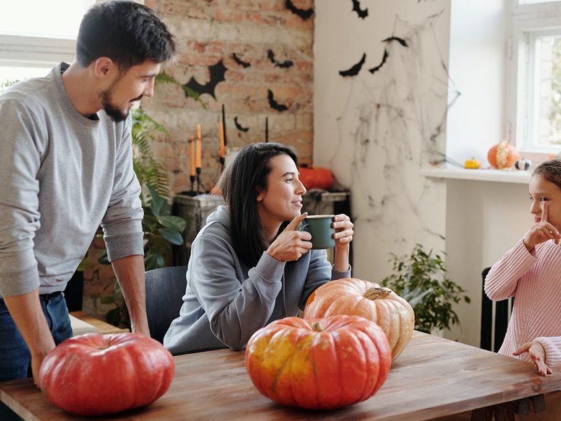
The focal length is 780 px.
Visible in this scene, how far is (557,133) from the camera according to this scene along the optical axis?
344 centimetres

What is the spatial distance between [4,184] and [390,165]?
104 inches

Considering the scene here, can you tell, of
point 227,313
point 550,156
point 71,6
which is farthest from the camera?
point 71,6

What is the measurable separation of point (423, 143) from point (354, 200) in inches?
24.3

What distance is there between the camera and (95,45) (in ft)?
5.17

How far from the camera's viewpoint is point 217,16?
13.4 ft

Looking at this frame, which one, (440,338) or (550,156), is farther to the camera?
(550,156)

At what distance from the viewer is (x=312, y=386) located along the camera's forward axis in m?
1.33

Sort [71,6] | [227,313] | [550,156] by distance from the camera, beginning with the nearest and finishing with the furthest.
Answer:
[227,313]
[550,156]
[71,6]

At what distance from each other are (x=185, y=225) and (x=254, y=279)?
1.94 metres

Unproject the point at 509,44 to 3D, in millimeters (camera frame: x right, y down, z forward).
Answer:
(1060, -769, 3578)

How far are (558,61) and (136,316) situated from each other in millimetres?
2380

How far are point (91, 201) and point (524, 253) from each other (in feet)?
3.77

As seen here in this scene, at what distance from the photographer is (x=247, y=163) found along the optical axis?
7.01ft

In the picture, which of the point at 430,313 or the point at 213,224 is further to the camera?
the point at 430,313

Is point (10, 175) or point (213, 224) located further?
point (213, 224)

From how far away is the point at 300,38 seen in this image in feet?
14.3

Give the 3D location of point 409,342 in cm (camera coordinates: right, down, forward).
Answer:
(31, 31, 184)

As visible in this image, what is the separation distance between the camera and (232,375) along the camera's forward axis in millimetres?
1593

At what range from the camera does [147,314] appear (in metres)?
2.21

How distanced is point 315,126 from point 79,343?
3.18 m

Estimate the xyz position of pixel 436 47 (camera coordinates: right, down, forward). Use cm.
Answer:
(71, -75, 356)

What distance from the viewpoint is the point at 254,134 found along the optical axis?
13.9ft
